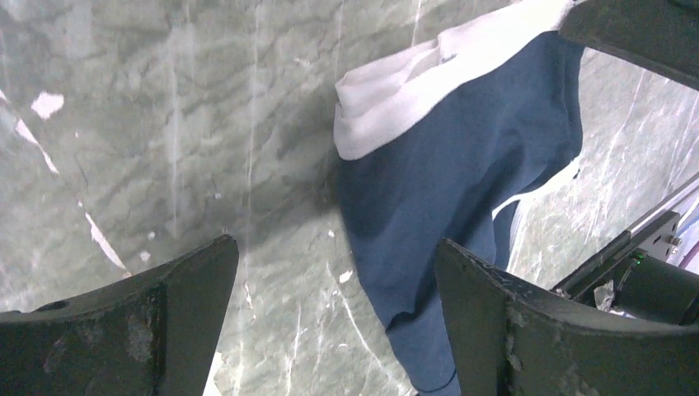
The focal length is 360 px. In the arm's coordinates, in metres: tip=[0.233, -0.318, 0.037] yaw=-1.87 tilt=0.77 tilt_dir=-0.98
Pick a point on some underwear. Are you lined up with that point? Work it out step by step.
Underwear: at (462, 157)
Where the gripper would land if lowered straight down: (308, 222)
Error right in the picture ≈ 0.083 m
Error up in the picture ≈ 0.026 m
Picture right, in the arm's axes = (cos(yaw), sin(yaw)) = (cos(-1.87), sin(-1.87)) = (-0.295, -0.956)
Picture up, in the arm's axes = (-sin(yaw), cos(yaw)) = (0.956, -0.295)
Move = error right × picture right + error up × picture up = 0.083 × (-0.295, -0.956) + 0.026 × (0.956, -0.295) = (0.000, -0.087) m
Goal = tip + move = (0.233, -0.318) + (0.000, -0.087) = (0.233, -0.405) m
Distance to move = √(0.000² + (-0.087)²) = 0.087 m
Lined up (within 0.02 m)? 0.087 ≥ 0.02, so no
